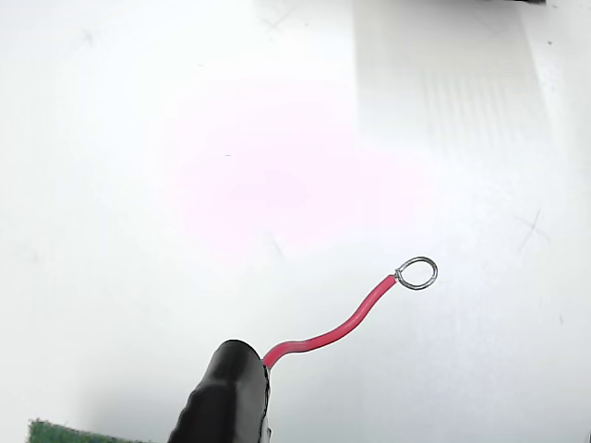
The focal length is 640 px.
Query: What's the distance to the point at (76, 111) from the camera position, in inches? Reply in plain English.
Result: The camera is separated from the point at (76, 111) by 11.3 inches.
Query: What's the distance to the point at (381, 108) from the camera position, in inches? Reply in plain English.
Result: The camera is separated from the point at (381, 108) by 11.1 inches.
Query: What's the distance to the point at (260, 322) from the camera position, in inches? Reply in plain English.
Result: The camera is separated from the point at (260, 322) by 9.5 inches.
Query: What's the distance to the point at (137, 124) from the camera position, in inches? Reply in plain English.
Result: The camera is separated from the point at (137, 124) by 11.1 inches.
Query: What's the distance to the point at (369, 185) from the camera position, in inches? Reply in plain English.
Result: The camera is separated from the point at (369, 185) by 10.4 inches.
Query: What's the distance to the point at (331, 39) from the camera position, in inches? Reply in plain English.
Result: The camera is separated from the point at (331, 39) by 11.8 inches.
